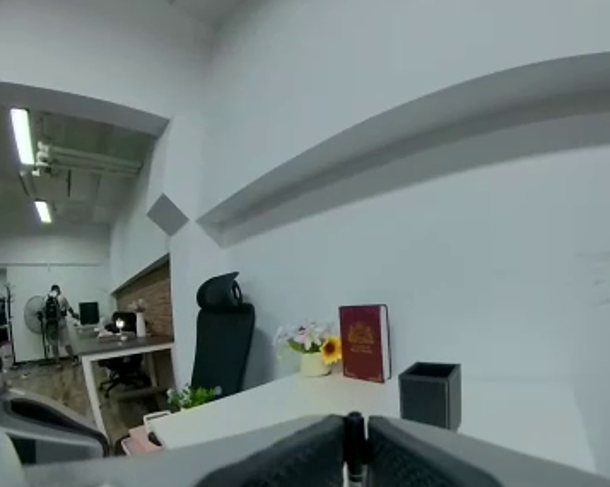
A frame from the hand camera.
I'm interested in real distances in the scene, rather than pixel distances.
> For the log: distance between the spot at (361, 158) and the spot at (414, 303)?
Approx. 0.512 metres
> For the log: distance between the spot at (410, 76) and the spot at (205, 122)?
Approx. 1.296 metres
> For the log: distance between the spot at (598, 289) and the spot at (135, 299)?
Approx. 4.400 metres
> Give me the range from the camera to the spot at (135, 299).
Approx. 3.430 metres
